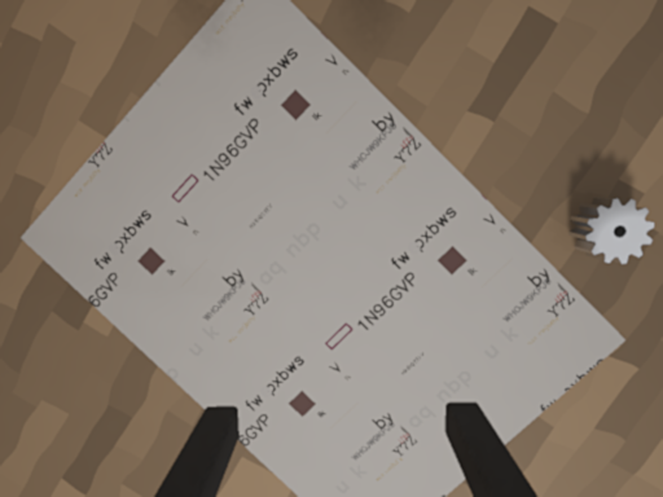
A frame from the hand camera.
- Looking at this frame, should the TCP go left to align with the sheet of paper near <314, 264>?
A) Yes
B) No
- A
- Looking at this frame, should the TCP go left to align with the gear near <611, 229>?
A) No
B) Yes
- A
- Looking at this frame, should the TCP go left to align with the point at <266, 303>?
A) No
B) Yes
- B
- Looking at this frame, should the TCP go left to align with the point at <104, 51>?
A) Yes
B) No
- A
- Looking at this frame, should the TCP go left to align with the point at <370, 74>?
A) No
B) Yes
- A
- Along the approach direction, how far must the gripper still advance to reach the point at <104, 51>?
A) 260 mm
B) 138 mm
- B
